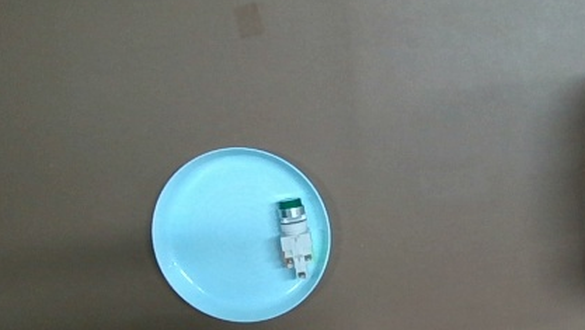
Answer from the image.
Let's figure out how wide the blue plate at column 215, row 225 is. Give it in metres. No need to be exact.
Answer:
0.18
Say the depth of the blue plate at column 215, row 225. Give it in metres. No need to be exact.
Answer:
0.57
